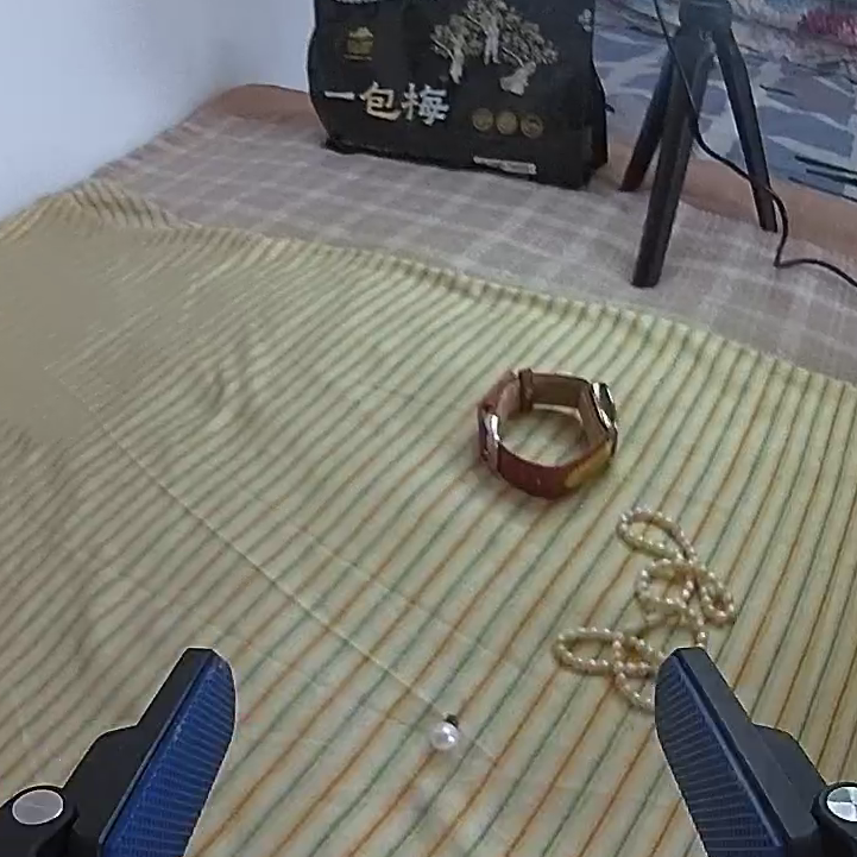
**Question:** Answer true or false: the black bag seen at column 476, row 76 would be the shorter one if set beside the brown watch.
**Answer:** false

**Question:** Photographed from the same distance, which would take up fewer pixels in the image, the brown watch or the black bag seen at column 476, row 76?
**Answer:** the brown watch

